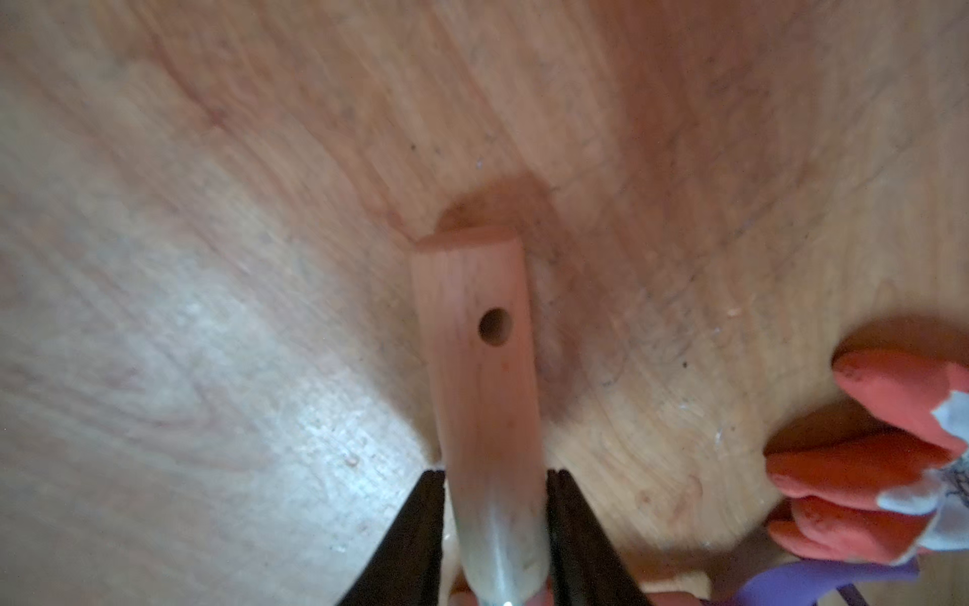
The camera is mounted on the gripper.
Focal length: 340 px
Input: The orange-and-white glove at [876, 491]: does the gripper go up or down in its camera picture to point straight at it?
Output: Down
Input: How far off is the orange-and-white glove at [876, 491] from whoever took this picture?
Output: 11.4 centimetres
Input: What left-right shift would put the TCP in line with the orange-and-white glove at [876, 491]?
Output: 13.0 centimetres to the right
